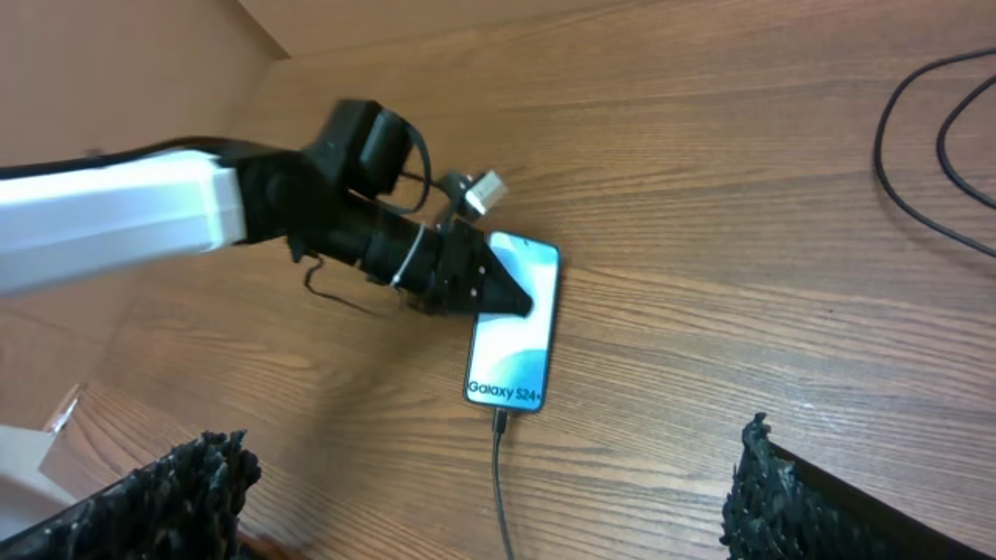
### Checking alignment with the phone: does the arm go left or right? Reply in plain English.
Right, judging by the image.

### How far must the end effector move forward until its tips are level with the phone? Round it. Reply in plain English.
Roughly 32 cm ahead of the tips.

